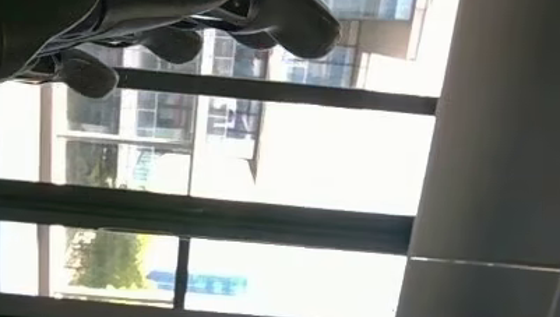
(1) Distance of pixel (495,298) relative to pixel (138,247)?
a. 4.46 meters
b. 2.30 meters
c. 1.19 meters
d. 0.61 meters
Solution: c
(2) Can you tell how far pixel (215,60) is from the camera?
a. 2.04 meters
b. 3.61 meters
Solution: a
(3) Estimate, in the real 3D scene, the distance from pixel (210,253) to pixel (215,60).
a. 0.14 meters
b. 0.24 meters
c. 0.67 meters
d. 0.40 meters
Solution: c
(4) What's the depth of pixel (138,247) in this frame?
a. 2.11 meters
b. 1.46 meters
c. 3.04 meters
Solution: a
